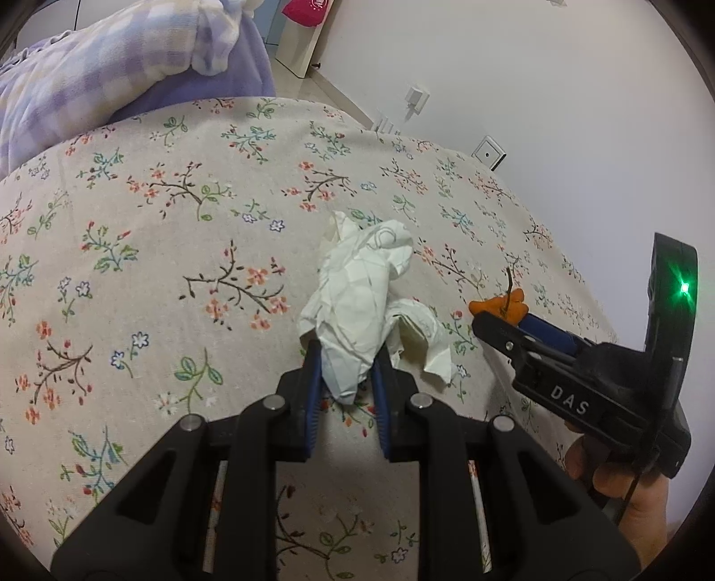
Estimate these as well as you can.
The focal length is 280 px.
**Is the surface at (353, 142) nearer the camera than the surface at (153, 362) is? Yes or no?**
no

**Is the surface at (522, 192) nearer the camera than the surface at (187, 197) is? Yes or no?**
no

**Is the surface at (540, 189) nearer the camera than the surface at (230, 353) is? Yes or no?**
no

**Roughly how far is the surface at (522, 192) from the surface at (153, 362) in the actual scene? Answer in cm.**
75.6

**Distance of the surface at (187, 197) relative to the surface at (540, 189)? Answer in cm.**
70.4

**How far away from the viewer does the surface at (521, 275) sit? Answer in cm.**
24.9

